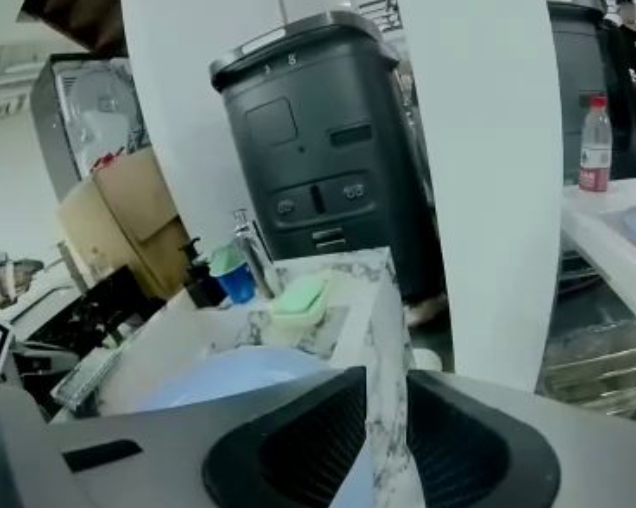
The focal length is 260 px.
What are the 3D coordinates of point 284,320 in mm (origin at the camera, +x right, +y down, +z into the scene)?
(-54, 103, 411)

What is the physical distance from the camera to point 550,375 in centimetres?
56.1

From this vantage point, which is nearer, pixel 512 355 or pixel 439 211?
pixel 439 211

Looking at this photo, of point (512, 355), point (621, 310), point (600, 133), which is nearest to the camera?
point (600, 133)

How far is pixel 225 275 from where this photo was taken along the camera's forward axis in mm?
490

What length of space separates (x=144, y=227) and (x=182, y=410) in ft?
2.982

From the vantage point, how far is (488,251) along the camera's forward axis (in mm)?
370

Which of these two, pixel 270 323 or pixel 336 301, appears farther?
pixel 270 323

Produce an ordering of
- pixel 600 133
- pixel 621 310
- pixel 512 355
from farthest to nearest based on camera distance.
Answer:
pixel 621 310 → pixel 512 355 → pixel 600 133

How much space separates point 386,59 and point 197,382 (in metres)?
0.831

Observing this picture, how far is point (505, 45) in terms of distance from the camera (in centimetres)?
22.3

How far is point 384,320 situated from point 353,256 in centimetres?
14.4

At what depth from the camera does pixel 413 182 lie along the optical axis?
73.1 centimetres

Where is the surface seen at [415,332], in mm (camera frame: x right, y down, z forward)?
(338, 288, 869)

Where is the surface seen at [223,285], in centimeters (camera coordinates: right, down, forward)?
(-18.0, 6.1, 50.6)

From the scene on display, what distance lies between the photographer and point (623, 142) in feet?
1.575

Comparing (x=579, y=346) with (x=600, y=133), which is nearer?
(x=600, y=133)

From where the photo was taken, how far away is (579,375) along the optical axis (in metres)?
0.509

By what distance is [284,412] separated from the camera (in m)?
0.074

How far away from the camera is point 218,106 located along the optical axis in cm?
97.1

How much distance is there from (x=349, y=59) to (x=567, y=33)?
25.23 inches

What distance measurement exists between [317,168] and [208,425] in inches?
28.90

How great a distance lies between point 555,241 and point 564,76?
1.885ft
